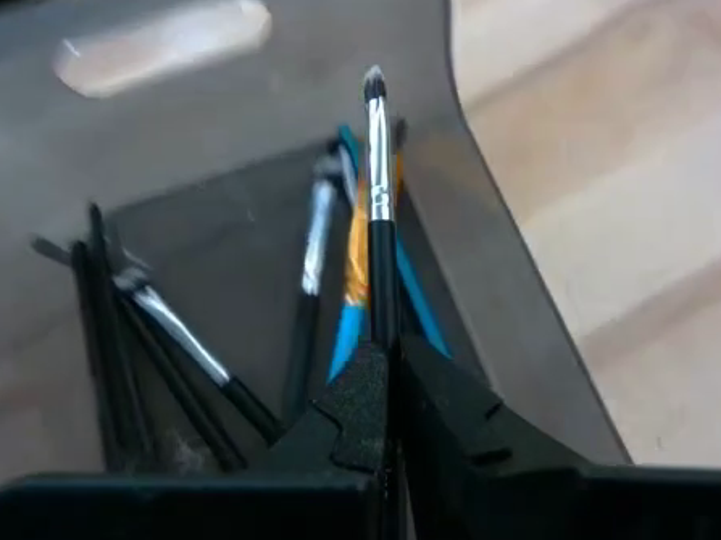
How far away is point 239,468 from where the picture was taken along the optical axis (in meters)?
0.16

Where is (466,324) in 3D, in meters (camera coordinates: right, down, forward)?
(0.035, 0.018, 0.176)

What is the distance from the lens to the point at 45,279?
18.0 centimetres

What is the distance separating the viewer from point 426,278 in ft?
0.59

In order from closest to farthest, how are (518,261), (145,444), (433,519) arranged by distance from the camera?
1. (433,519)
2. (145,444)
3. (518,261)

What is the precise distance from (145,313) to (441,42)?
0.15 metres

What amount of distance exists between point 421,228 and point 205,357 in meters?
0.09

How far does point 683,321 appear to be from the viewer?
17.8 centimetres

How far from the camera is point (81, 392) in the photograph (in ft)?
0.55

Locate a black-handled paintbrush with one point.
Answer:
(378, 200)

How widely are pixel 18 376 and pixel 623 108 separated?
23.8 cm

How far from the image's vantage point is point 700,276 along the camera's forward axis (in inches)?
7.18

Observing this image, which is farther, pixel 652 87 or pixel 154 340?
pixel 652 87

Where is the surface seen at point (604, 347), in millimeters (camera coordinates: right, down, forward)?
(80, 25, 175)

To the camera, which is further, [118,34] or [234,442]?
[118,34]

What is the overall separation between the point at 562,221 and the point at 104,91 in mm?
182

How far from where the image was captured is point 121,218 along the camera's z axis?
0.19 m

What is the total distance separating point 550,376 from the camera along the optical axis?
0.552 ft
